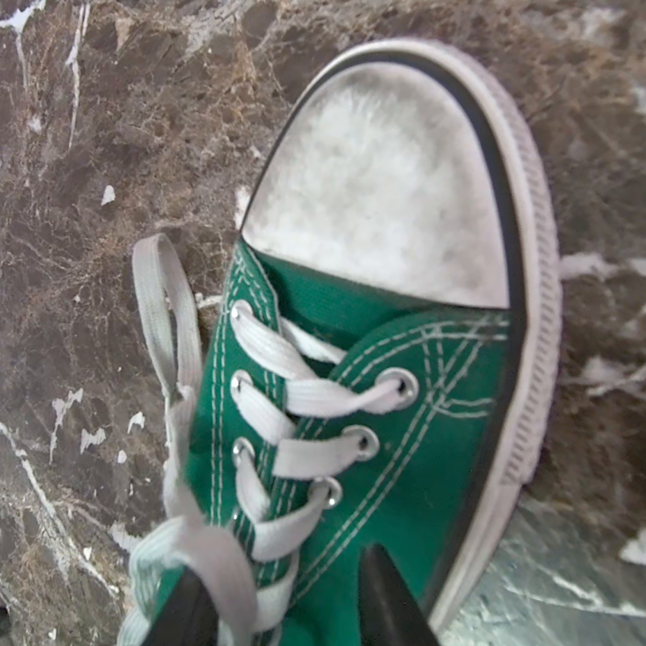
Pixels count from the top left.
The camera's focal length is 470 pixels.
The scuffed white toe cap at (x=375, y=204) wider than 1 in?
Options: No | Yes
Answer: Yes
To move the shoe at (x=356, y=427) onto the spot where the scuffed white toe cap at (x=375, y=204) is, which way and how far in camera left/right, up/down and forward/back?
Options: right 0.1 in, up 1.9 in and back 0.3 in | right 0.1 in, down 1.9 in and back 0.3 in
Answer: right 0.1 in, up 1.9 in and back 0.3 in
